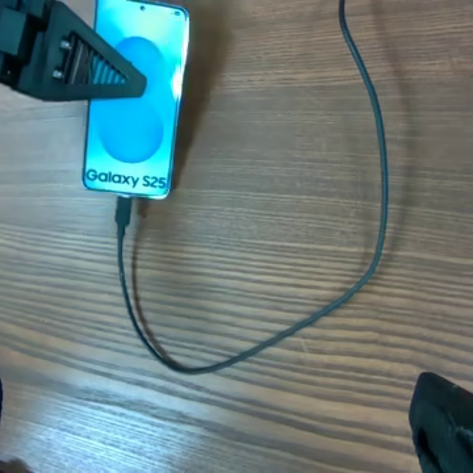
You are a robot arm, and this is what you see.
Operator: How far should I advance the hand so its fingertips are level with the phone? [cm]
Robot: 27.6 cm
Operator: Sideways, where's the phone compared to the fingertips? [cm]
Robot: 4.7 cm to the left
